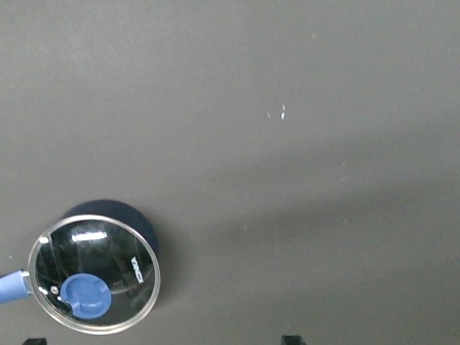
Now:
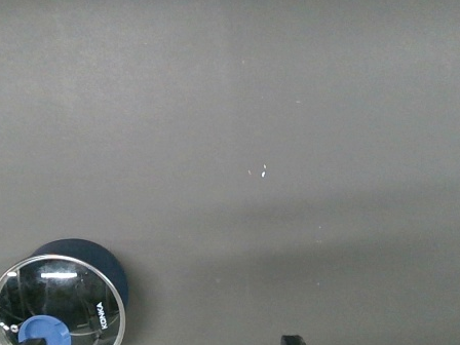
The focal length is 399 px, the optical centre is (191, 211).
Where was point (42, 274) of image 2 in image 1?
[74, 236]
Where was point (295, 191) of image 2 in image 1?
[317, 130]
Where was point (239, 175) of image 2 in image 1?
[259, 119]
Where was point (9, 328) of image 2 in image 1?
[49, 291]
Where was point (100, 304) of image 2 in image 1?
[134, 259]
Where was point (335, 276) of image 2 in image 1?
[362, 213]
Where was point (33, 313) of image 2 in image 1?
[70, 275]
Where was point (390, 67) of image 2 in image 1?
out of view
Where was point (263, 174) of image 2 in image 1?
[282, 115]
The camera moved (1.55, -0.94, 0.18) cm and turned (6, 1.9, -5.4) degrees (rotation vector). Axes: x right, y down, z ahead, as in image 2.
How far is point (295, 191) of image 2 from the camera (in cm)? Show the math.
Match in image 1: (317, 130)
Lens distortion: small
Corrected for the turn = (317, 130) rotated by (-6, -1.9, 5.4) degrees = (306, 185)
Disparity in x = 306 − 295 = 11 px
Pixels from centre = 306 − 191 = 115 px
Depth = (focal length × move right − pixels from centre × move ahead) ÷ disparity = (399 × 1.55 − 115 × 0.18) ÷ 11 = (618.45 − 20.7) ÷ 11 = 597.75 ÷ 11 = 54.3 cm
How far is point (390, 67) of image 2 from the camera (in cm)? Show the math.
Match in image 1: out of view, so can't triangulate
Depth by eye ≈ 50.9 cm
